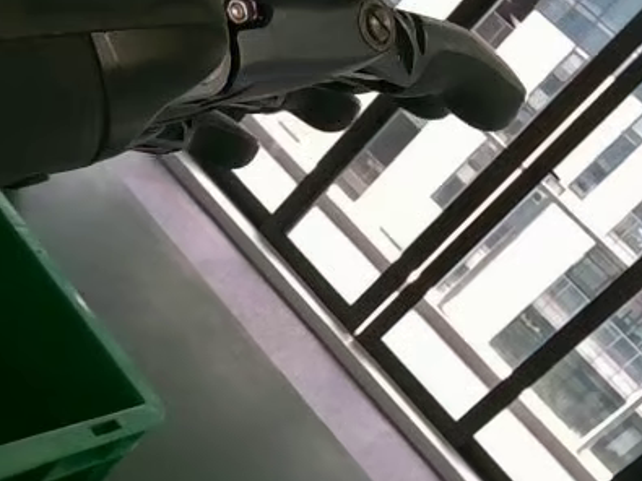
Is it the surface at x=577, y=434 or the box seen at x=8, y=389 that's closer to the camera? When the surface at x=577, y=434 and the box seen at x=8, y=389 are compared by distance to the camera, the closer is the box seen at x=8, y=389.
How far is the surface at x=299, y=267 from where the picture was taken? Measured from the camera, the surface at x=299, y=267 is 3.40 m away.
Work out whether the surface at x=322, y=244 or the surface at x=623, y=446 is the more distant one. Of the surface at x=322, y=244 and the surface at x=623, y=446, the one sitting further away is the surface at x=322, y=244.
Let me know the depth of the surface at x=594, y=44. The distance from the camera to the surface at x=594, y=44 comes out to 2.93 m.
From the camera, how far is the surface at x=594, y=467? Measured from the camera, the surface at x=594, y=467 is 2.97 m away.
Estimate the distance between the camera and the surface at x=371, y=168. In camera coordinates, the surface at x=371, y=168 has a depth of 3.34 m.
